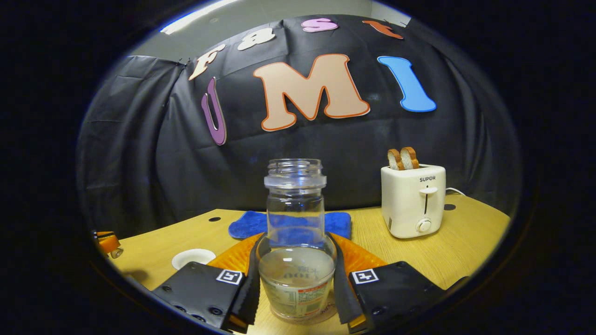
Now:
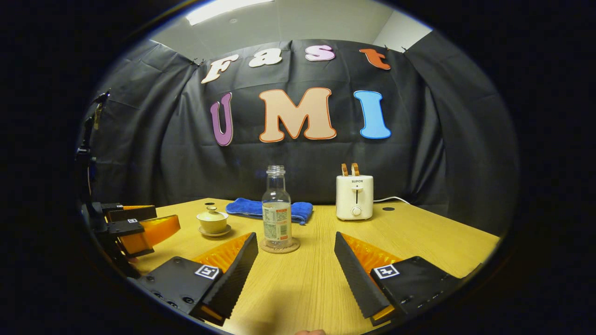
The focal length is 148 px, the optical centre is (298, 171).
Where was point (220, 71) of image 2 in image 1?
[207, 64]
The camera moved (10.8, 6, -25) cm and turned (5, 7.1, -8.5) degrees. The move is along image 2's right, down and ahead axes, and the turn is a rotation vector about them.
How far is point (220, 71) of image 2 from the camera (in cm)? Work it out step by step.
Match in image 1: (207, 64)
Lens distortion: too large to triangulate
Depth ≈ 80.0 cm
